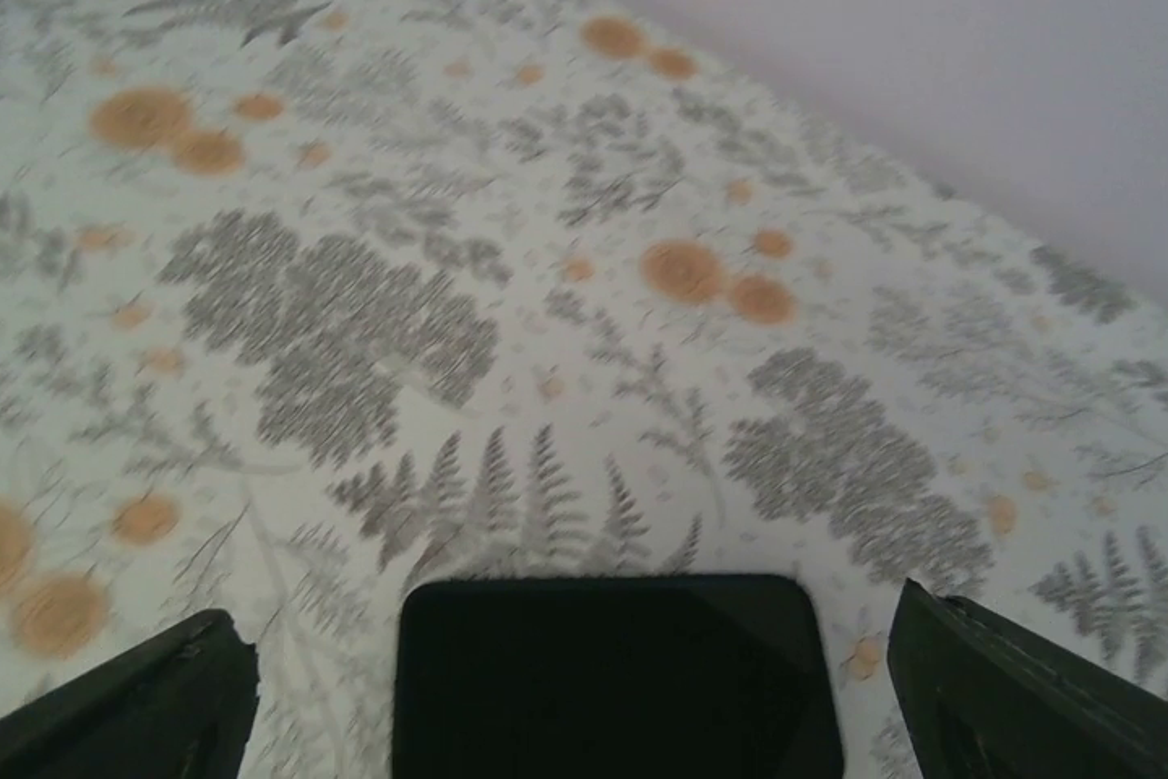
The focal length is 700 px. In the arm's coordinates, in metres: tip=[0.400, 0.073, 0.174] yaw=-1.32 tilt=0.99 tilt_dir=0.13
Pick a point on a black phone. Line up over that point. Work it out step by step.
Black phone: pixel (576, 677)
Spot straight below the gripper: (509, 737)
Offset right in the image: about 0.022 m
Offset up in the image: about 0.019 m
Image right, in the arm's axes = (cos(yaw), sin(yaw)) = (cos(-1.32), sin(-1.32)) = (0.248, -0.969)
Image up, in the arm's axes = (-sin(yaw), cos(yaw)) = (0.969, 0.248)
Move = offset right * image right + offset up * image up = 0.022 * (0.248, -0.969) + 0.019 * (0.969, 0.248) = (0.024, -0.017) m
Goal = tip + move = (0.400, 0.073) + (0.024, -0.017) = (0.424, 0.056) m
Length of the move = sqrt(0.024^2 + (-0.017)^2) = 0.029 m
Lined up to begin with (within 0.02 m)? 0.029 >= 0.02, so no
